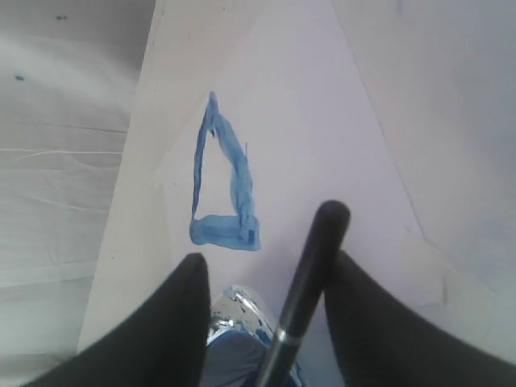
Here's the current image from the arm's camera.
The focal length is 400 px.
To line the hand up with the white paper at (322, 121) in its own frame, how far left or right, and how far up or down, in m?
Aligning the claw with the white paper at (322, 121) in the end effector's frame takes 0.037 metres to the right and 0.024 metres up.
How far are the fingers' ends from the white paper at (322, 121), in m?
I estimate 0.129 metres.
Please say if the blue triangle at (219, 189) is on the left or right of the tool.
Left.
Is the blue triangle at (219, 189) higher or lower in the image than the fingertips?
In the image, the blue triangle at (219, 189) appears higher than the fingertips.
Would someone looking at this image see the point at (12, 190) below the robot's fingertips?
No.
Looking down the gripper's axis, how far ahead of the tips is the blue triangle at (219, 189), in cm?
Still 21.0 centimetres.
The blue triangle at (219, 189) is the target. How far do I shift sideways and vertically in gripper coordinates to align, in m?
You'd move 0.031 metres to the left and 0.055 metres down.
